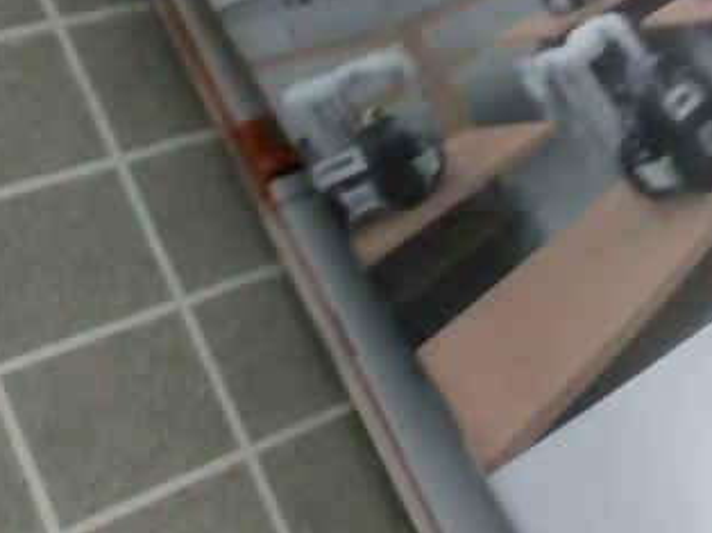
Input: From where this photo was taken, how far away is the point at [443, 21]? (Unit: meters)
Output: Depth: 0.355 m.
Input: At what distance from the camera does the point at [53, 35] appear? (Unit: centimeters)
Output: Roughly 35.5 cm from the viewpoint.
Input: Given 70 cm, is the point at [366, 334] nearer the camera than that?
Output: Yes.
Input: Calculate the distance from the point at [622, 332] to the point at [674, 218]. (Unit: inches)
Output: 1.6 in or so.
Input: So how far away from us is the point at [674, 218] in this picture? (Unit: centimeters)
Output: The depth is 37.0 cm.
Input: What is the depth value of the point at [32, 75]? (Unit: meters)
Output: About 0.352 m.
